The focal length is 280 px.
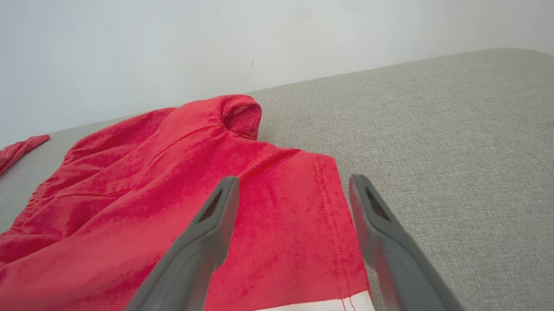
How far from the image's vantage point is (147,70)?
0.67 m

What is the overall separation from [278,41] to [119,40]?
342 mm

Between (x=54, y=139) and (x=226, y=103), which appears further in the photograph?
(x=54, y=139)

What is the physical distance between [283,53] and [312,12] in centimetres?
9.8

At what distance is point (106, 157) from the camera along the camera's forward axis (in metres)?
0.30

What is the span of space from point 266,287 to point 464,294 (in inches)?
4.71

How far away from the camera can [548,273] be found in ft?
0.46

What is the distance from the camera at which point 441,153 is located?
0.767ft

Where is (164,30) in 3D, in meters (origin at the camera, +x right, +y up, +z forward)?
(-0.231, 0.258, 0.621)

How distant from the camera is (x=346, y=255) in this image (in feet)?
0.59

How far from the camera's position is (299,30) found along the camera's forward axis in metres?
0.58

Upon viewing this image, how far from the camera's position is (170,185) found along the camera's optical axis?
24.2 centimetres

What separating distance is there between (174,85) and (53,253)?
52.6 centimetres

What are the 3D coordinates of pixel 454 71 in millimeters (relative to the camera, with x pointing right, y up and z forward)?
(233, 112, 357)

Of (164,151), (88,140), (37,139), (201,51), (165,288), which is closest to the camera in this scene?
(165,288)

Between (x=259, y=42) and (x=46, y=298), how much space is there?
0.54m

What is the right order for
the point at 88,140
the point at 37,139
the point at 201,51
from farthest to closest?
the point at 201,51
the point at 37,139
the point at 88,140

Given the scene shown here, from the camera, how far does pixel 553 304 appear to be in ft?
0.42

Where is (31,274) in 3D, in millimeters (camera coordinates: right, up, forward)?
(-173, -84, 203)

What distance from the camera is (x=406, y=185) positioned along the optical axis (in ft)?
0.71

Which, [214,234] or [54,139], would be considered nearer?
[214,234]

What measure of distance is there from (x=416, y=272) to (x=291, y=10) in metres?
0.59

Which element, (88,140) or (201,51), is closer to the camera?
(88,140)
